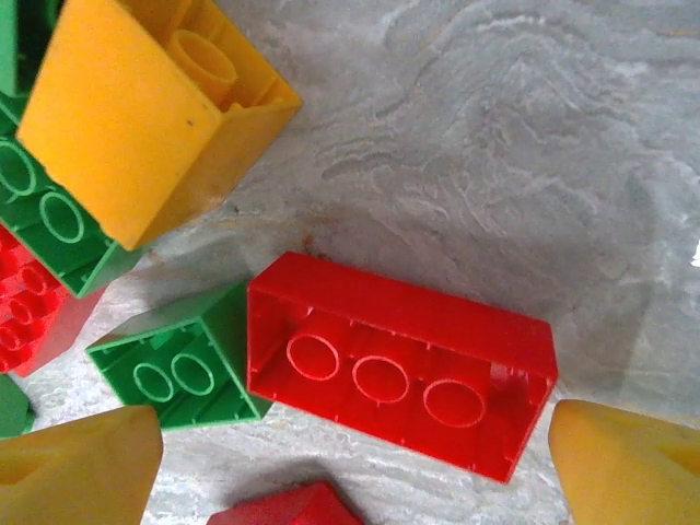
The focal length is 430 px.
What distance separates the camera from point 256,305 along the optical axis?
9.5 cm

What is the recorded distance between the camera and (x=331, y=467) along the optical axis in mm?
143

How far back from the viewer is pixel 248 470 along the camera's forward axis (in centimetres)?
15.9

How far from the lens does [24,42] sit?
0.077m

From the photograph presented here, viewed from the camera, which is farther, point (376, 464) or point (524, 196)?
point (376, 464)

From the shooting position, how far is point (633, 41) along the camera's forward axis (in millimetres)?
72

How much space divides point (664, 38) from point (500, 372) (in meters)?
0.070

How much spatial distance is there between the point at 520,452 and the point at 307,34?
98mm

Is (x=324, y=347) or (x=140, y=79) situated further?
(x=324, y=347)

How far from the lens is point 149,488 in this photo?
0.090 meters

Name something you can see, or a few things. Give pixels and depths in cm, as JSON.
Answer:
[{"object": "upside-down red brick", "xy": [399, 366], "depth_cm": 8.9}]

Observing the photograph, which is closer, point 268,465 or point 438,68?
point 438,68

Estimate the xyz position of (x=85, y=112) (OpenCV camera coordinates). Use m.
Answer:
(-0.047, -0.027, 0.075)

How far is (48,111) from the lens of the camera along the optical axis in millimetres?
78

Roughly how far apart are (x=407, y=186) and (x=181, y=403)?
0.092 m

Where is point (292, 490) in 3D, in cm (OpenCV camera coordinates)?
(-2.1, 8.3, 15.4)

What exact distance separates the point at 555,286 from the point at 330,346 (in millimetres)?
51

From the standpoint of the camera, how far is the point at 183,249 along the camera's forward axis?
0.408ft
